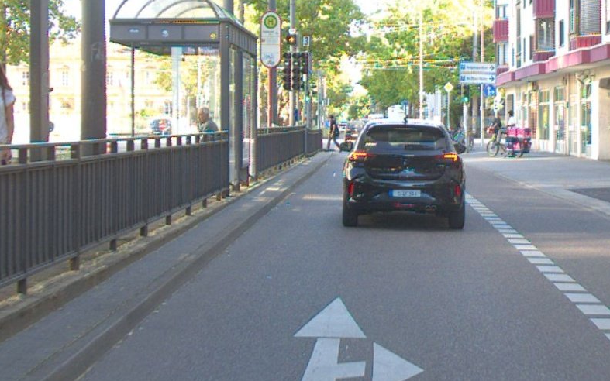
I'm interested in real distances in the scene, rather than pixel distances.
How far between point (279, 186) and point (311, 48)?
31435 mm

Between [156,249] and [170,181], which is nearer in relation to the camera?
[156,249]

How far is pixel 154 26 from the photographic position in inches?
766

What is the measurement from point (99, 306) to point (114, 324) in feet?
1.82

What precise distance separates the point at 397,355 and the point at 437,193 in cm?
860

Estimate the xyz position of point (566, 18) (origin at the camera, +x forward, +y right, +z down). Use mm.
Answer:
(53647, 11373, -7147)

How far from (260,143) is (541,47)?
116ft

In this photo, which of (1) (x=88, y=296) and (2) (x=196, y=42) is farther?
(2) (x=196, y=42)

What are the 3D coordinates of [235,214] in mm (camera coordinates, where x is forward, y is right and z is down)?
(16667, -913, 298)

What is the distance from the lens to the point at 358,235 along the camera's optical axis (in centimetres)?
1563

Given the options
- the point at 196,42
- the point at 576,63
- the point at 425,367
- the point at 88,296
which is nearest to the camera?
the point at 425,367

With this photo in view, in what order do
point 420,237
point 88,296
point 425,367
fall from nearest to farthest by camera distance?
point 425,367, point 88,296, point 420,237

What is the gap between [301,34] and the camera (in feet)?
151

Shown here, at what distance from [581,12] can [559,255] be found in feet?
113

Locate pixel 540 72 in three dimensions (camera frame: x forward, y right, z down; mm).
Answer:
(57791, 11033, -5246)

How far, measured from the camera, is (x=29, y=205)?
28.3 ft

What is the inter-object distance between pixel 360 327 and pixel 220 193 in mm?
9657

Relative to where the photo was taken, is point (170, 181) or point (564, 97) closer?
point (170, 181)

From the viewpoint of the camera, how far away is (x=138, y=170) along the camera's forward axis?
485 inches

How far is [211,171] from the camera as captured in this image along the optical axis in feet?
57.5

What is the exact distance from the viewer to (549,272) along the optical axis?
39.8ft

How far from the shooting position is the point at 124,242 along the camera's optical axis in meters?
11.9

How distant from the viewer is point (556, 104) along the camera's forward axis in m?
57.0
